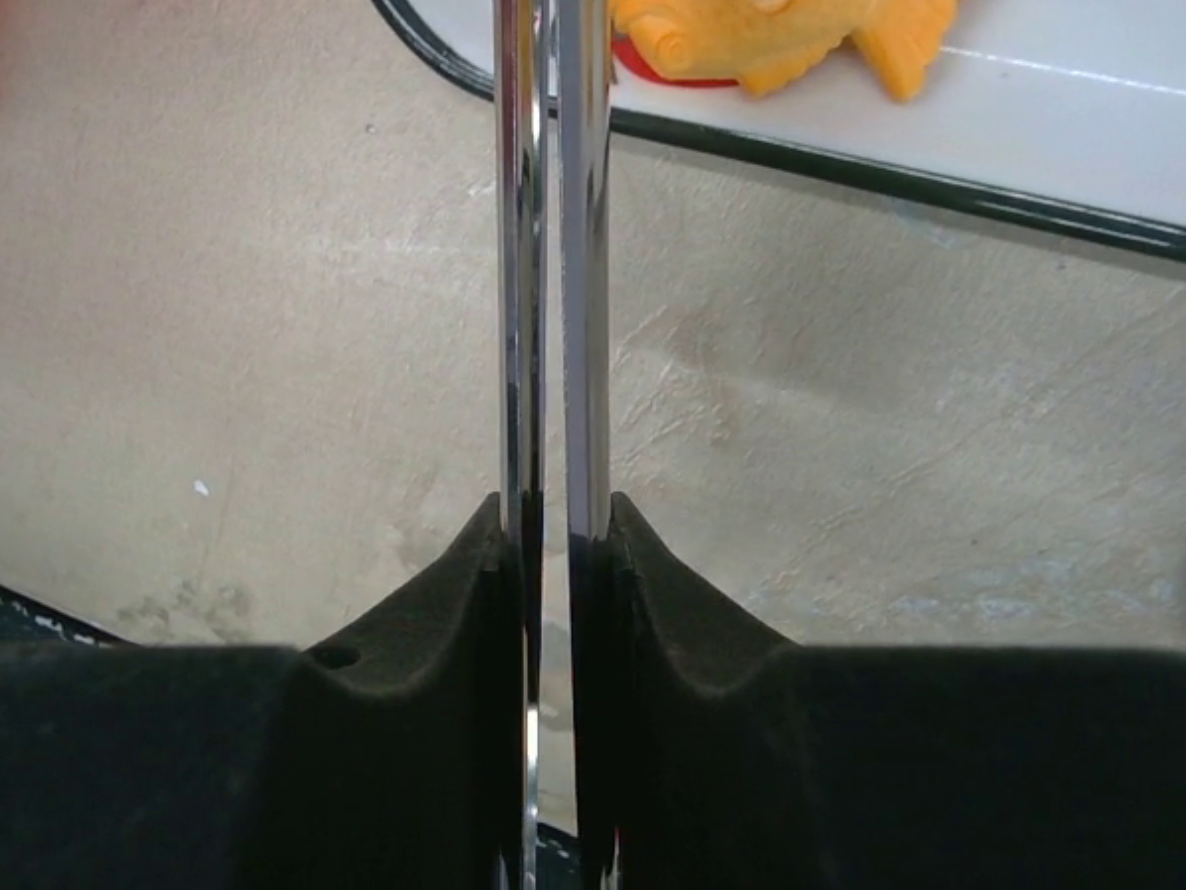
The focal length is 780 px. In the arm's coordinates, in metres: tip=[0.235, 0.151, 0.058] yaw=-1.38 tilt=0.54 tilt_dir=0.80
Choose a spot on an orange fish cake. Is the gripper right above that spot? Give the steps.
Orange fish cake: at (752, 12)
Spot straight below the gripper: (623, 406)
Gap right in the picture ≈ 0.026 m
Gap up in the picture ≈ 0.085 m
Picture right, in the arm's axes = (cos(yaw), sin(yaw)) = (cos(-1.38), sin(-1.38)) = (0.190, -0.982)
Picture up, in the arm's axes = (-sin(yaw), cos(yaw)) = (0.982, 0.190)
Move = gap right × picture right + gap up × picture up = 0.026 × (0.190, -0.982) + 0.085 × (0.982, 0.190) = (0.088, -0.009) m
New position = tip + move = (0.235, 0.151) + (0.088, -0.009) = (0.323, 0.142) m
Length of the move = √(0.088² + (-0.009)²) = 0.088 m
Lined up (within 0.02 m)? 0.088 ≥ 0.02, so no
